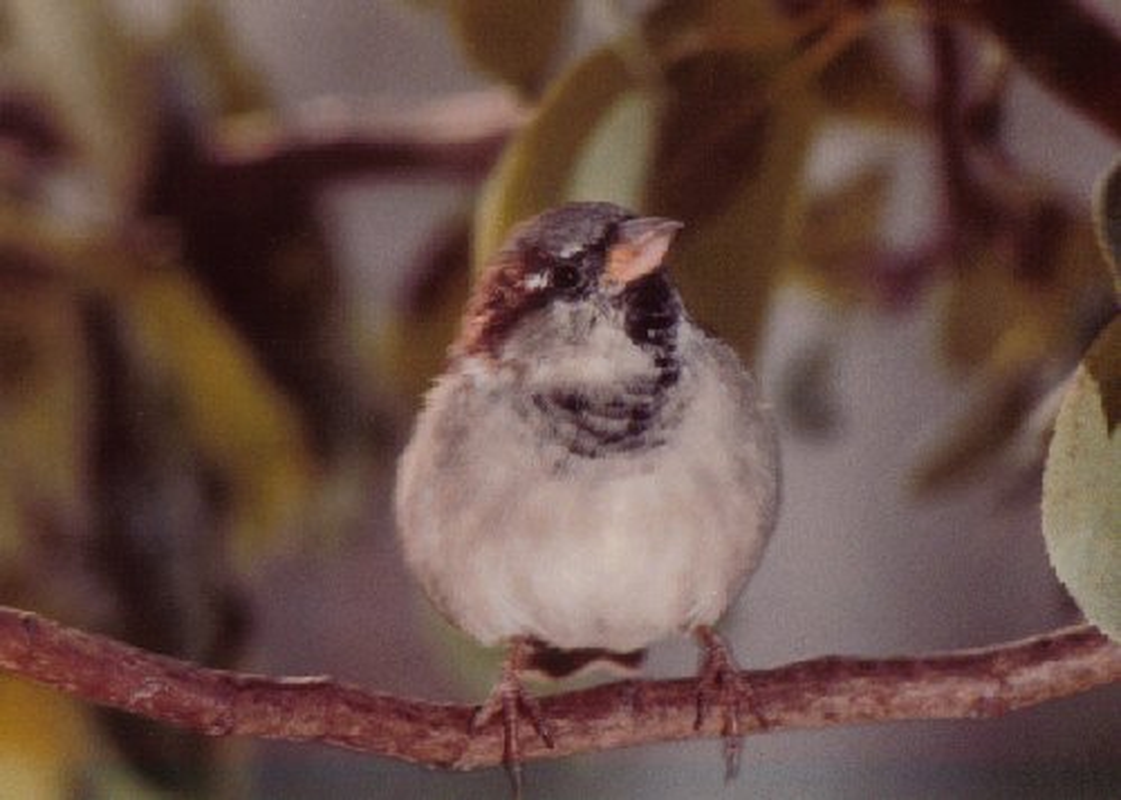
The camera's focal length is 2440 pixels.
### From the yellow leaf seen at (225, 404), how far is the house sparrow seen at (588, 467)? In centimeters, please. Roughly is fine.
14 centimeters

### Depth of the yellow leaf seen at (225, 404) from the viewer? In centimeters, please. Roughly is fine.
57 centimeters

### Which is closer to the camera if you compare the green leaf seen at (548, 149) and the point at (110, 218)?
The green leaf seen at (548, 149)

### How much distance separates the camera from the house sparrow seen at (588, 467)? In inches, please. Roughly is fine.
18 inches

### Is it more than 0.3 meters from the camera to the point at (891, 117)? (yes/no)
Yes

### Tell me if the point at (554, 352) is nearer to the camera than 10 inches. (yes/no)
No

